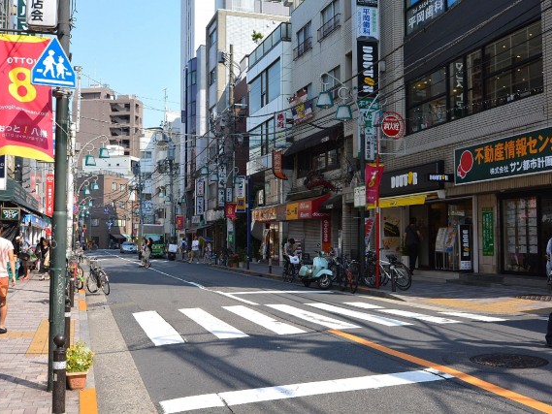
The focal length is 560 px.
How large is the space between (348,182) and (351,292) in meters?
9.59

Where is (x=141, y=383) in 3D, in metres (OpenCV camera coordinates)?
(-1.63, 2.13, 6.73)

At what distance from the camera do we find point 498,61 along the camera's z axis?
18.0 metres

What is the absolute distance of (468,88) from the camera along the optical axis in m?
19.4

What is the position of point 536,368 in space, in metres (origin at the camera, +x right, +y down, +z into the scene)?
(3.19, 1.98, 6.81)

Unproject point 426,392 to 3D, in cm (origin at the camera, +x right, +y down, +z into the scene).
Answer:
(158, 195, 587)

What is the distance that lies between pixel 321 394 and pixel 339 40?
80.7 feet

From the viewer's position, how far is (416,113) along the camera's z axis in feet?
73.3

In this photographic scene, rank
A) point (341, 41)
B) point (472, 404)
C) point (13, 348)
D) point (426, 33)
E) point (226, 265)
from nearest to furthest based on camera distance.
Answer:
point (472, 404) < point (13, 348) < point (426, 33) < point (341, 41) < point (226, 265)

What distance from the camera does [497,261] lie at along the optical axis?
17.8 m

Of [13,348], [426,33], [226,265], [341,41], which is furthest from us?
[226,265]

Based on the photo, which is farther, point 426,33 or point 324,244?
point 324,244

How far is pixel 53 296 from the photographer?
578 cm

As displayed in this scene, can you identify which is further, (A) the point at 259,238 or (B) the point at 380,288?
(A) the point at 259,238

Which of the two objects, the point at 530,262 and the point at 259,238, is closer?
the point at 530,262

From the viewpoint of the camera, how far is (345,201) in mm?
26774

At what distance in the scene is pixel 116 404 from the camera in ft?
19.5

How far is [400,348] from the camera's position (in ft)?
26.7

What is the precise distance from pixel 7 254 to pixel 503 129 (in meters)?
14.3

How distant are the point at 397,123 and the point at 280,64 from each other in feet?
53.8

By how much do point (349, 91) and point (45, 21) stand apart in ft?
60.8

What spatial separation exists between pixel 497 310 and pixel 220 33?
52.7 m

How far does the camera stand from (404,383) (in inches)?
246
